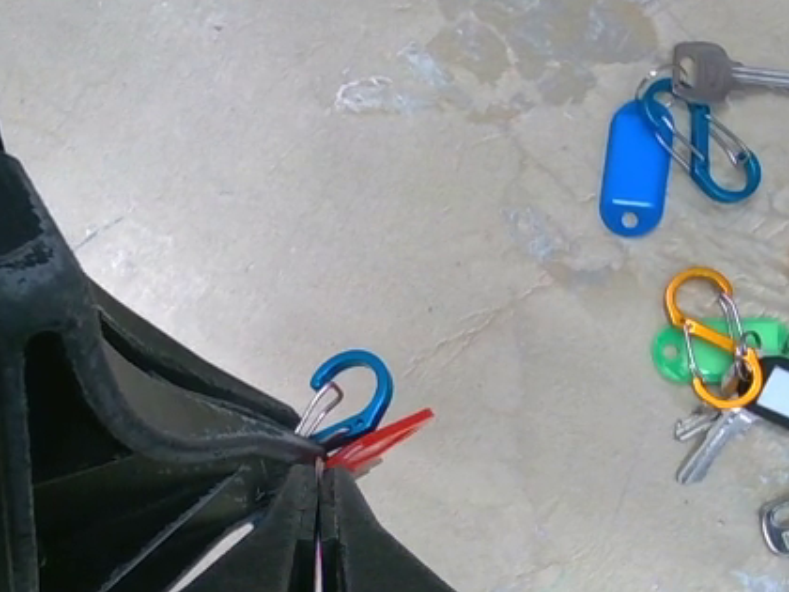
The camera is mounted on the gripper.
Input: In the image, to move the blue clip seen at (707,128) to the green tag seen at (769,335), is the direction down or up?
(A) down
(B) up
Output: A
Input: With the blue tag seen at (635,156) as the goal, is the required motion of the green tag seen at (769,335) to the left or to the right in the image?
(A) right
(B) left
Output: B
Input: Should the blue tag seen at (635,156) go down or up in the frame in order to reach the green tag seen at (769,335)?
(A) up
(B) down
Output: B
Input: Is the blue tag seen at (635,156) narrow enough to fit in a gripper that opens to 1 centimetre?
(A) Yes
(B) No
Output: B
